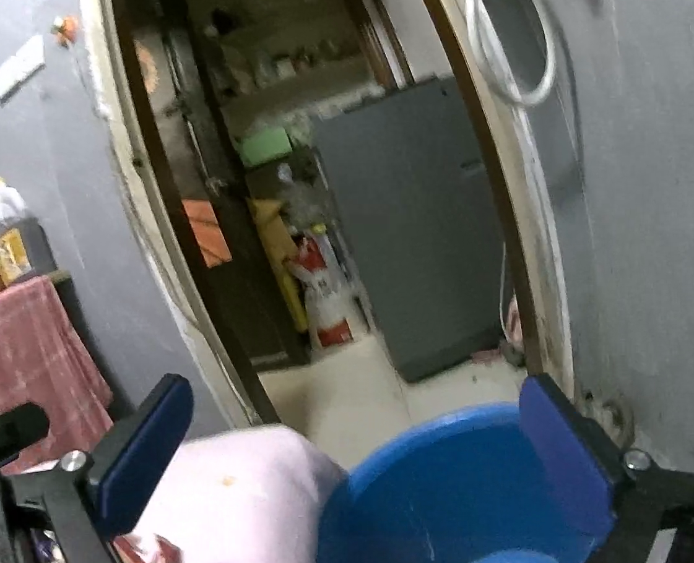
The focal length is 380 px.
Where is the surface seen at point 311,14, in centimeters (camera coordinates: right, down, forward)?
(-19.4, -140.8, 164.7)

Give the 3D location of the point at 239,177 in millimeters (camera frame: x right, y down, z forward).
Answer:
(-462, -441, 1543)

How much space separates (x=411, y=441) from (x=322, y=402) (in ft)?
3.12

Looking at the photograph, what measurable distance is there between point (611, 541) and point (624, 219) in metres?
0.69

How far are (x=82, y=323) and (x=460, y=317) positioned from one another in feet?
3.37

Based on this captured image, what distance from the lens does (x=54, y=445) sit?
1.501ft

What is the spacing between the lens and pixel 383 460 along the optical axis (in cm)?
38.3

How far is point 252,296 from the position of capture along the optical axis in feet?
5.04

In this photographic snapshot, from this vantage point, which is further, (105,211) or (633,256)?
(105,211)

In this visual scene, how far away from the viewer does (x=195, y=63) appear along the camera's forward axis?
50.56 inches

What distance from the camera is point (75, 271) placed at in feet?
2.15

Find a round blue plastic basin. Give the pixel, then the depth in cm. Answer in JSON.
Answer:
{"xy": [420, 515], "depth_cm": 39.5}

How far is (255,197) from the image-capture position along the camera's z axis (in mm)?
1676

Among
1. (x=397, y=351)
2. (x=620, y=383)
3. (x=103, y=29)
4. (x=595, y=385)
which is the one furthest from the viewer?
(x=397, y=351)

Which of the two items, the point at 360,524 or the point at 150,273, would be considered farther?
the point at 150,273

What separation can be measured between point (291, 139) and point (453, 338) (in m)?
1.18

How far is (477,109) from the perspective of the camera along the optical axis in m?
0.70

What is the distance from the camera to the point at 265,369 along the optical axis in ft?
5.37
